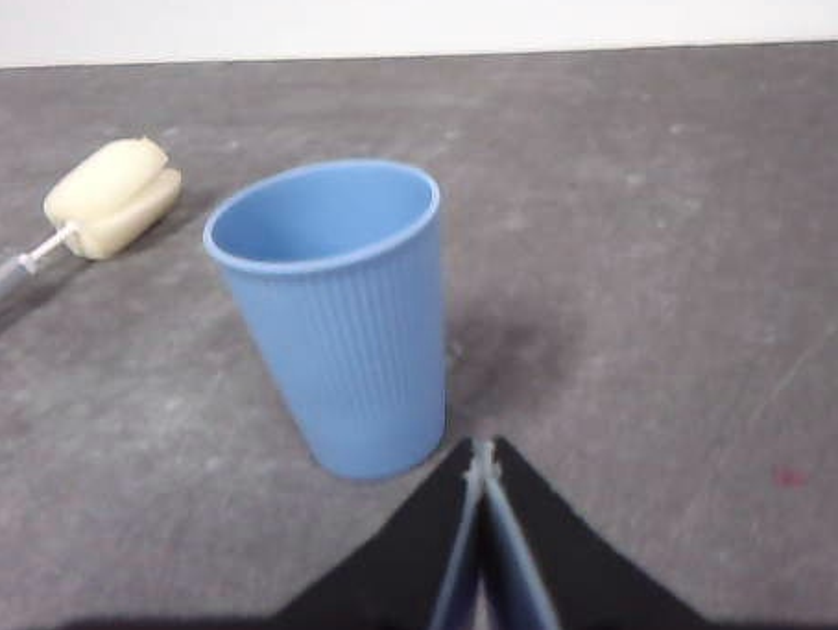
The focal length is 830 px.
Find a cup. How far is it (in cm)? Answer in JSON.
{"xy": [368, 385], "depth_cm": 28.8}
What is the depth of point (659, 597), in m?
0.076
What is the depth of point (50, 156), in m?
0.682
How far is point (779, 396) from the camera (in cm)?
33.6
